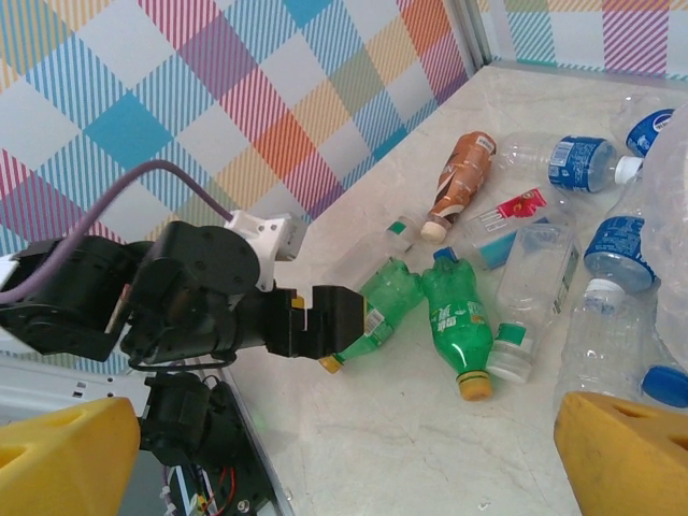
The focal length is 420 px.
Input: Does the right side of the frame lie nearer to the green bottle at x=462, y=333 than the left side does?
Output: Yes.
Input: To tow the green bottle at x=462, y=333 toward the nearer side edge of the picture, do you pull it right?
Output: Yes.
